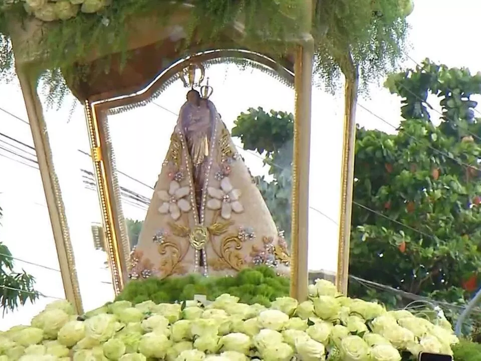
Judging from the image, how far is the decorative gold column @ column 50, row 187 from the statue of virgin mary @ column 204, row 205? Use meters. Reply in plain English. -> As the crow flies, the decorative gold column @ column 50, row 187 to the statue of virgin mary @ column 204, row 205 is 0.31 m.
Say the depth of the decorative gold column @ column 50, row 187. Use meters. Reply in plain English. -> The camera is separated from the decorative gold column @ column 50, row 187 by 2.21 m.
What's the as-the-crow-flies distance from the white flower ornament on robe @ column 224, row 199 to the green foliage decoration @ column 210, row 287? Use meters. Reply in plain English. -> The white flower ornament on robe @ column 224, row 199 and the green foliage decoration @ column 210, row 287 are 0.21 m apart.
